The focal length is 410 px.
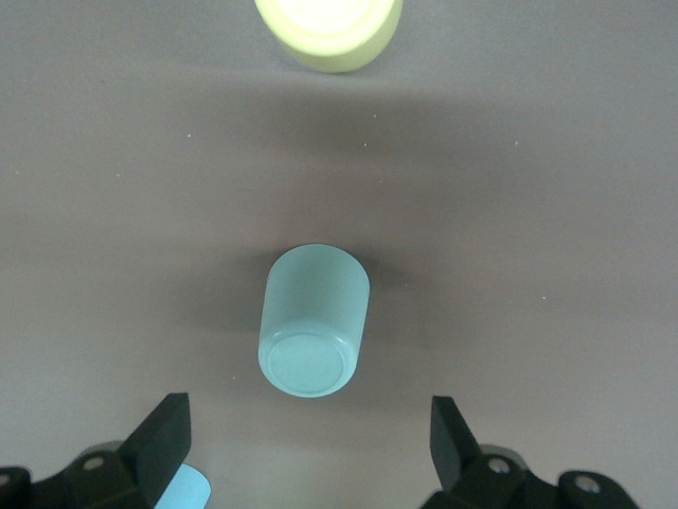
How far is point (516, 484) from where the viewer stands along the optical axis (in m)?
0.098

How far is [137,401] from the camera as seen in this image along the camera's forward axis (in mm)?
363

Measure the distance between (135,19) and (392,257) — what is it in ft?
0.697

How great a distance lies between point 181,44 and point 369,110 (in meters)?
0.115

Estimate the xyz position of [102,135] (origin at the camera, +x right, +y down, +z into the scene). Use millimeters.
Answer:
(-153, -77, 259)

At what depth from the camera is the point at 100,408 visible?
0.369 m

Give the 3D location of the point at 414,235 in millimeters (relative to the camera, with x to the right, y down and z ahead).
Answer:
(50, -14, 282)

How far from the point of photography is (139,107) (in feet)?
0.823

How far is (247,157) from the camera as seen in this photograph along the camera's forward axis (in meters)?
0.262

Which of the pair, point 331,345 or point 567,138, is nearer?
point 331,345

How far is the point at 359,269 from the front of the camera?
0.949ft

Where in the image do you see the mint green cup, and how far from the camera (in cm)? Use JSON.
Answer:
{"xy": [315, 319], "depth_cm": 22.5}

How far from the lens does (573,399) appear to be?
343mm

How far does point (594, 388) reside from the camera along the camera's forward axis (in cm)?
33.6

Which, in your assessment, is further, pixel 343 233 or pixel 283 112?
pixel 343 233

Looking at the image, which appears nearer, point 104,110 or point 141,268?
point 104,110

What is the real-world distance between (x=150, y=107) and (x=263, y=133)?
0.070 meters

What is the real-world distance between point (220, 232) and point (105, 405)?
214mm
